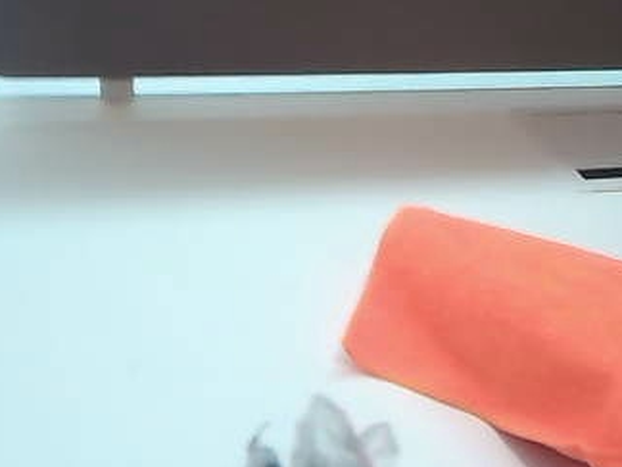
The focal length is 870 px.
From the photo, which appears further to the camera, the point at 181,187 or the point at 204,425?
the point at 181,187

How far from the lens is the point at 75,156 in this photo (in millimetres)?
578

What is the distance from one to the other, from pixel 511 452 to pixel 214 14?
0.356 metres

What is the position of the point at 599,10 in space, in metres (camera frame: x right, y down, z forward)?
(0.234, -0.180, 0.680)

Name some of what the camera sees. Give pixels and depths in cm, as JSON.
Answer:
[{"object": "rag", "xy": [607, 364], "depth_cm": 38.3}]

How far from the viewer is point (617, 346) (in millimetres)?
390

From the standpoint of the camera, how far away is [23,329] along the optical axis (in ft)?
1.492

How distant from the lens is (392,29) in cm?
64.7

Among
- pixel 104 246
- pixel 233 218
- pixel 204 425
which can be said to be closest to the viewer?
pixel 204 425

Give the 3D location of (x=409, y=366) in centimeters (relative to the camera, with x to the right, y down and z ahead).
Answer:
(5.0, 6.7, 44.7)

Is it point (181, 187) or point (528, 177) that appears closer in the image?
point (181, 187)

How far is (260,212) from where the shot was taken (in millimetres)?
550

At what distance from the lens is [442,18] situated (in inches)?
25.60

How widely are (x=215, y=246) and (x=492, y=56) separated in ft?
0.984

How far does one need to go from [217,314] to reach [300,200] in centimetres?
11.8

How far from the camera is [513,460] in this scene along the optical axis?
416 mm

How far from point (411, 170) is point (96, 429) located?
288 millimetres

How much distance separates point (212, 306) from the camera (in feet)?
1.572
